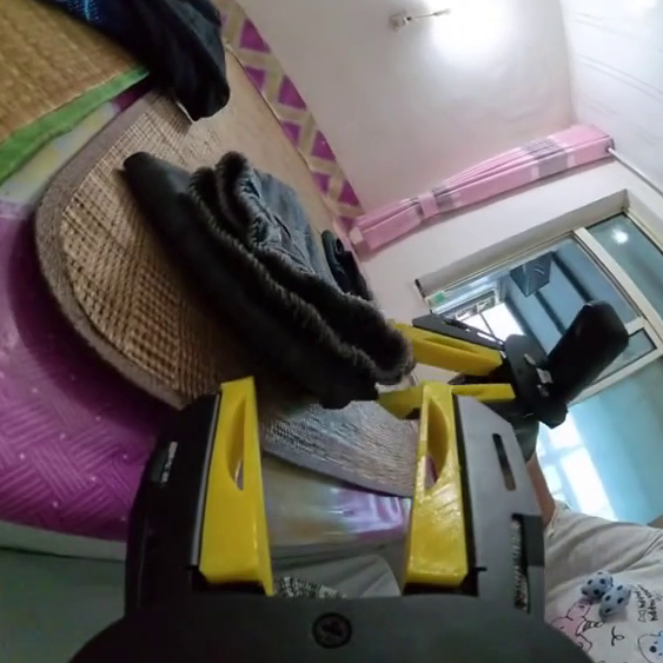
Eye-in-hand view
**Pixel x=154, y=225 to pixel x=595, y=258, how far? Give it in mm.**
It's about 3250 mm.

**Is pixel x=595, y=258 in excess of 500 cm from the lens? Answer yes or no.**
No.

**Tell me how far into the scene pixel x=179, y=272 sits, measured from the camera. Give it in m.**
0.269 m or so.

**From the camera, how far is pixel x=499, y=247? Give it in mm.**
2588 mm from the camera.

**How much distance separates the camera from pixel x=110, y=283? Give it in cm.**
19.1 cm from the camera.

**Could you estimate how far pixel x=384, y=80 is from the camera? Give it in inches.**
Roughly 89.1 in.

